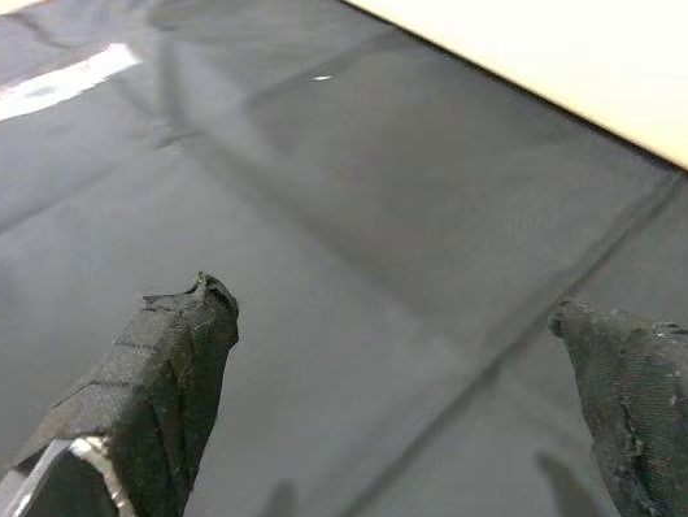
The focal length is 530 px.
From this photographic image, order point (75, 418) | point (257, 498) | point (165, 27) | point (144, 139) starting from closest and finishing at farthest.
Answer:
1. point (75, 418)
2. point (257, 498)
3. point (144, 139)
4. point (165, 27)

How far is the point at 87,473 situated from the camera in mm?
61

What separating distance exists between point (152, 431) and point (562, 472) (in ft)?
0.45

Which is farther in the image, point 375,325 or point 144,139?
point 144,139

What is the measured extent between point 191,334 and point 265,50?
31.5cm

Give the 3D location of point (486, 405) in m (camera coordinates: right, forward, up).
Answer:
(0.048, 0.180, -0.050)

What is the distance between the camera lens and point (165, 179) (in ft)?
0.93

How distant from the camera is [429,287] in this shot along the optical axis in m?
0.21

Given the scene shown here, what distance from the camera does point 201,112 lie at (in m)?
0.32

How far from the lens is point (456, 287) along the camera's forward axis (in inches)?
8.38

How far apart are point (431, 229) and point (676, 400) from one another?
17.2cm

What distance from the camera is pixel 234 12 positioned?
403 mm

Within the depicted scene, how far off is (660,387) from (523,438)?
0.11 metres

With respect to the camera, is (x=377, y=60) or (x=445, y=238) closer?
(x=445, y=238)

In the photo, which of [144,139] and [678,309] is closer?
[678,309]

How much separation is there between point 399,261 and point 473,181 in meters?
0.06

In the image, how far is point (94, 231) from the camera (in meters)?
0.26

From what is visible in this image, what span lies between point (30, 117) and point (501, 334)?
0.32 meters

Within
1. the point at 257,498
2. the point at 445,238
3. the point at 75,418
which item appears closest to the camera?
the point at 75,418

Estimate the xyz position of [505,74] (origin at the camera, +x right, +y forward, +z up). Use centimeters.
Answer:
(9.0, 29.4, 10.2)

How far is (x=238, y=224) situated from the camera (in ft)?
0.83

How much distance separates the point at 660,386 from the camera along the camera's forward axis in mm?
69

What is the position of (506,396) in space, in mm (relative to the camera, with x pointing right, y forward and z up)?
(55, 180, -47)
